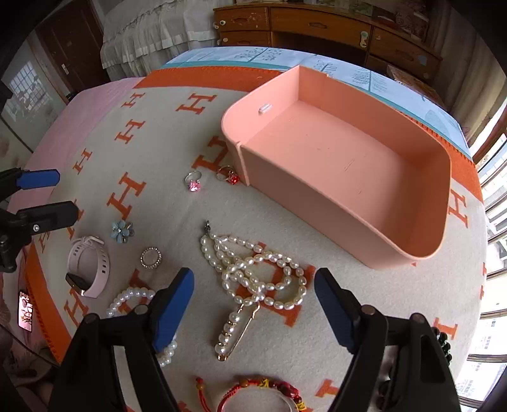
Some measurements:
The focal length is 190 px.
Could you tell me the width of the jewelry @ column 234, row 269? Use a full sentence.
Width-wise, the jewelry @ column 234, row 269 comes in at 1.7 inches.
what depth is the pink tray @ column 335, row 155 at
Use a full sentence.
From the viewpoint of this photo, the pink tray @ column 335, row 155 is 6.2 inches away.
